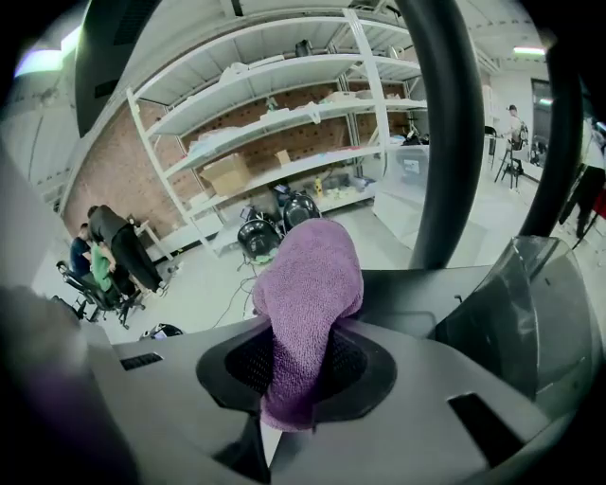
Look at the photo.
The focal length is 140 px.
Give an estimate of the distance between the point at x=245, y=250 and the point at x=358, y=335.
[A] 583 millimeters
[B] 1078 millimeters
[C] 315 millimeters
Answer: [B] 1078 millimeters
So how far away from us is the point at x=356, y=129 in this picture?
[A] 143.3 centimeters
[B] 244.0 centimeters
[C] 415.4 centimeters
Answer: [A] 143.3 centimeters
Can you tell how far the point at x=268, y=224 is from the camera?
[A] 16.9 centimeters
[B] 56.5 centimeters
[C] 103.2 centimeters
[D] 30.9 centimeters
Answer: [C] 103.2 centimeters
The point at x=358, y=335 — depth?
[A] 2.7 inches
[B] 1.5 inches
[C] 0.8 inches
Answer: [A] 2.7 inches
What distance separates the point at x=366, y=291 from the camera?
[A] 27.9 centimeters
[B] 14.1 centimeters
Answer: [B] 14.1 centimeters
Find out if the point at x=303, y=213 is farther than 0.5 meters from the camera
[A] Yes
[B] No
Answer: [A] Yes
